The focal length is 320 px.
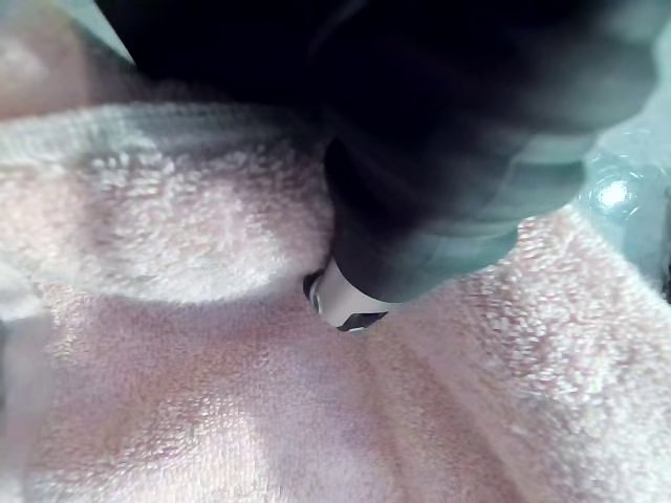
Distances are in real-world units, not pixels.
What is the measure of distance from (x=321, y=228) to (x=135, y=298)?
67 millimetres

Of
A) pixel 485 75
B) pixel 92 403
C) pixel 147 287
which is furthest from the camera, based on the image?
pixel 92 403

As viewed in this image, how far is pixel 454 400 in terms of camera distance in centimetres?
10.4

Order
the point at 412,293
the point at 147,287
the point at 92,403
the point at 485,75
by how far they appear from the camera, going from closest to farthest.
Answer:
the point at 485,75
the point at 412,293
the point at 147,287
the point at 92,403

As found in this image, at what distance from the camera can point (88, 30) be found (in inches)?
4.01

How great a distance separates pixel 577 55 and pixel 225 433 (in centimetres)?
12.5

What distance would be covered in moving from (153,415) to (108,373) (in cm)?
4.6

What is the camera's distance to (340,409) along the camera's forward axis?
0.357 ft

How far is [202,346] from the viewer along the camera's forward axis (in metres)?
0.11

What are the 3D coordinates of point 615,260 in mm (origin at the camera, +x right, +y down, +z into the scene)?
(71, -1, 82)

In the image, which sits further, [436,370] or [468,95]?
[436,370]

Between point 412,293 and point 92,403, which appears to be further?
point 92,403

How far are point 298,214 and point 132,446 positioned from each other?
0.10 meters

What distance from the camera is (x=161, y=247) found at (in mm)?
91

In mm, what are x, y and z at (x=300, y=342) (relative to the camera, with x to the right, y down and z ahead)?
(-14, 28, 111)

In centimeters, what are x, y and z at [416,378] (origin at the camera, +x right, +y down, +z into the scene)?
(2.5, 3.9, 10.5)

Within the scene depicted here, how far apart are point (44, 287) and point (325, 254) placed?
99mm

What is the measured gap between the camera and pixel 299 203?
0.308 ft

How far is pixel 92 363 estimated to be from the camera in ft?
0.46

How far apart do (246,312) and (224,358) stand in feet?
0.06

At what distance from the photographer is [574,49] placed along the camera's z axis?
0.03 m

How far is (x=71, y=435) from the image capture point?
128 millimetres

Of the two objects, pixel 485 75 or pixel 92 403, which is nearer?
pixel 485 75
